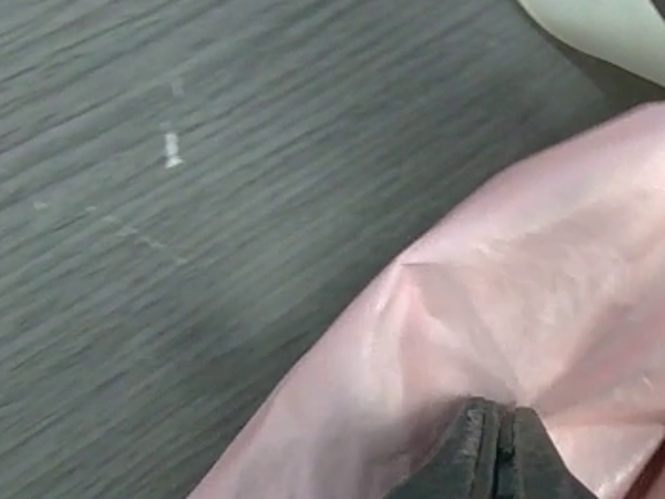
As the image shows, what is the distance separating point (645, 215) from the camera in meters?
0.128

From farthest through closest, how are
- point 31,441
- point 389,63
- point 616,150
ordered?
point 389,63 > point 31,441 > point 616,150

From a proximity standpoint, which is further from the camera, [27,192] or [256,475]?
[27,192]

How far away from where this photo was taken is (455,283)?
0.135m

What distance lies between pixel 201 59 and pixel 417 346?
0.251ft

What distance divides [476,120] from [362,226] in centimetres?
3.7

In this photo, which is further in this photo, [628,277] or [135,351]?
[135,351]

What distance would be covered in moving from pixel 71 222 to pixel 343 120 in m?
0.057

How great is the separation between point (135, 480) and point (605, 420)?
0.289 ft

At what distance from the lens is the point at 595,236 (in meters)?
0.130

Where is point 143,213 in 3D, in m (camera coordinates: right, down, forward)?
(-0.035, -0.006, 0.168)

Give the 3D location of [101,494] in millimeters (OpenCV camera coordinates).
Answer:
(-42, 45, 159)

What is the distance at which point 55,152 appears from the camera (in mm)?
167

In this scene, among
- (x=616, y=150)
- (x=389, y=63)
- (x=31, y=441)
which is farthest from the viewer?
(x=389, y=63)

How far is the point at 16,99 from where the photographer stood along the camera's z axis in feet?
0.549

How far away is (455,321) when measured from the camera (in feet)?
0.447

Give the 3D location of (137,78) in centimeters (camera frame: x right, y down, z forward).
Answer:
(-3.6, -3.2, 17.2)

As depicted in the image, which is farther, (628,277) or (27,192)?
(27,192)

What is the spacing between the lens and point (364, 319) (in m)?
0.135

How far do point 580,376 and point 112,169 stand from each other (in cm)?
9.6

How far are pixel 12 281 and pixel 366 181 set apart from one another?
0.069 m

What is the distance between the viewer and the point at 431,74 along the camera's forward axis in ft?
0.607

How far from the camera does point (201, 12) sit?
6.96 inches
